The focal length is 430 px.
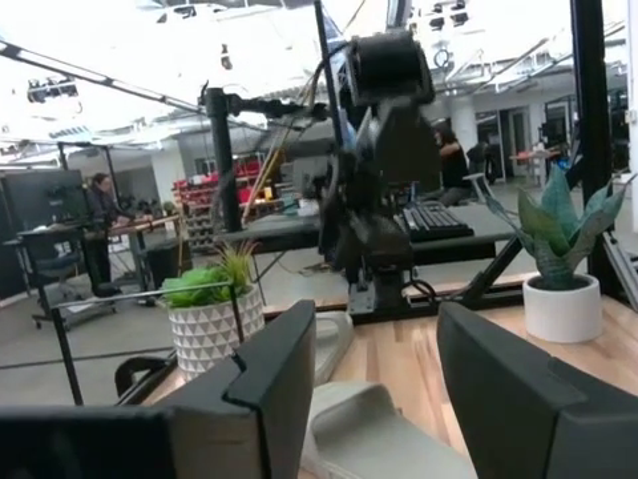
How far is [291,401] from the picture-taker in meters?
0.075

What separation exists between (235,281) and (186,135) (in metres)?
4.264

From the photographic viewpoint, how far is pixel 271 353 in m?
0.076

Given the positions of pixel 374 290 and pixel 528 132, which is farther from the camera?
pixel 528 132

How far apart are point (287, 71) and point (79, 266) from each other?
2.723m

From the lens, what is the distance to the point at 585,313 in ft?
1.587

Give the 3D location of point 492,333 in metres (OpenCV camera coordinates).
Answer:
(0.034, 0.018, 0.083)

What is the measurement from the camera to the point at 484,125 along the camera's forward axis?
4.274 m

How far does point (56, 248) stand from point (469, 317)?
4660 mm

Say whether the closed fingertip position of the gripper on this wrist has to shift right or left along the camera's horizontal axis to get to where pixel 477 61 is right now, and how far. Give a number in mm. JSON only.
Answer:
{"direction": "right", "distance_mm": 1554}

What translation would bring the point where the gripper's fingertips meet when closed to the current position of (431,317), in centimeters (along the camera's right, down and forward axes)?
(14.6, 9.1, 49.9)

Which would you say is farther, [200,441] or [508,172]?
[508,172]

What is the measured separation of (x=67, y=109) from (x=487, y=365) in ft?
17.151

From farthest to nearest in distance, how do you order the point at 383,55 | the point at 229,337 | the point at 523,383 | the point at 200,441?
1. the point at 229,337
2. the point at 383,55
3. the point at 523,383
4. the point at 200,441

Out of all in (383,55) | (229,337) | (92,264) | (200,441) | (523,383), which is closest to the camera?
(200,441)

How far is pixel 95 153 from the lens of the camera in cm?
450.5

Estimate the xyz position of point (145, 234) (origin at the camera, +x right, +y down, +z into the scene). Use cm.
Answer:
(-164.3, -4.3, 415.6)

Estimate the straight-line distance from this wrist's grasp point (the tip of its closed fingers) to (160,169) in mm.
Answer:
4825

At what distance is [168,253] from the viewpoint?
3901 millimetres

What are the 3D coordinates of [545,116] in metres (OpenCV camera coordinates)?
(2.270, -1.232, 4.201)

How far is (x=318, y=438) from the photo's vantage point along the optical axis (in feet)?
1.245

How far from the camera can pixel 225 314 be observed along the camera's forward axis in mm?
583

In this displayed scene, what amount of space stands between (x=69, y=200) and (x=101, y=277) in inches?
34.45

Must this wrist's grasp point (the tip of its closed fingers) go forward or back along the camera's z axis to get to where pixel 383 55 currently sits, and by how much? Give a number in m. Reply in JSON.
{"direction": "forward", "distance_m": 0.256}

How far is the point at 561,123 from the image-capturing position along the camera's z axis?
419.5 centimetres

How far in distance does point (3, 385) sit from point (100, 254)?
5.768ft

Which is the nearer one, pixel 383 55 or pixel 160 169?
pixel 383 55
